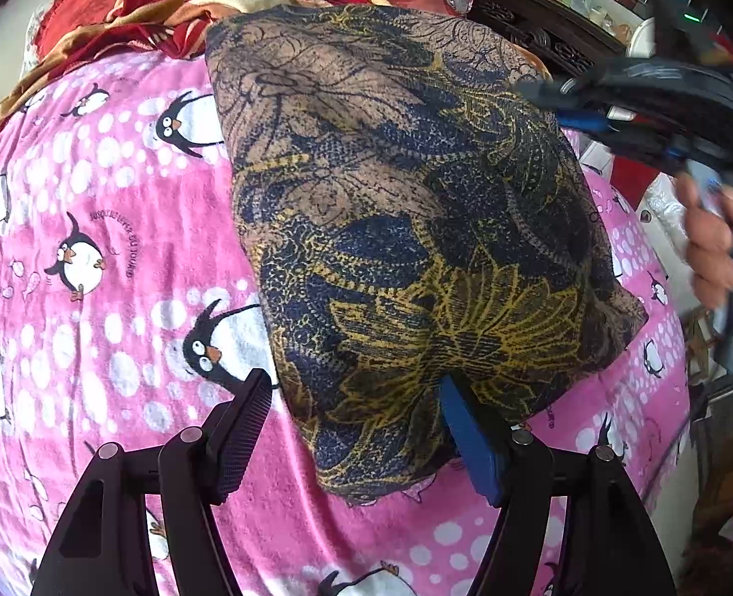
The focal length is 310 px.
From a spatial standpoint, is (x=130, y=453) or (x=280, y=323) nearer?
(x=130, y=453)

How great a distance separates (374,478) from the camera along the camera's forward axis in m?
0.10

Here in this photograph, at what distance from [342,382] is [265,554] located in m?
0.09

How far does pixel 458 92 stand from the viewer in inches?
5.61

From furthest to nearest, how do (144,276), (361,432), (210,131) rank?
(210,131) > (144,276) > (361,432)

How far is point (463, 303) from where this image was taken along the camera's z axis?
0.11 m

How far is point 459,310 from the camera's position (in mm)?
109

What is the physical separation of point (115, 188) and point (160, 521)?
177mm

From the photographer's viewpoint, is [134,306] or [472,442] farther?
[134,306]

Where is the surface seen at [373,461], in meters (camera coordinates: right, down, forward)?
(0.003, 0.059, 0.099)

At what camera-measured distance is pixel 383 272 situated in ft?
0.33

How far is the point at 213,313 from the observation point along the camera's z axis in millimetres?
123

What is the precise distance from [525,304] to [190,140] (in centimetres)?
19.5

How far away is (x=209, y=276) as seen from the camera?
129 mm

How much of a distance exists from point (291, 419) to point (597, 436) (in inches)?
7.24

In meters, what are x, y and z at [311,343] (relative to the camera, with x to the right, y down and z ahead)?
(-0.018, 0.015, 0.101)

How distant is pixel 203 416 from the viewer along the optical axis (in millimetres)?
106

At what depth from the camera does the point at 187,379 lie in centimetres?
11.1

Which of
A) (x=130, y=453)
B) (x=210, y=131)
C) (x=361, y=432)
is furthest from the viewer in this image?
(x=210, y=131)

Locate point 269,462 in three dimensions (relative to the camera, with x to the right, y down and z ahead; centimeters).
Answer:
(-3.8, 6.6, 10.5)

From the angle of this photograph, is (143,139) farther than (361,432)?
Yes

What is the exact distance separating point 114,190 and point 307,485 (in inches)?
7.38

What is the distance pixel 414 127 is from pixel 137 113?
17.3cm
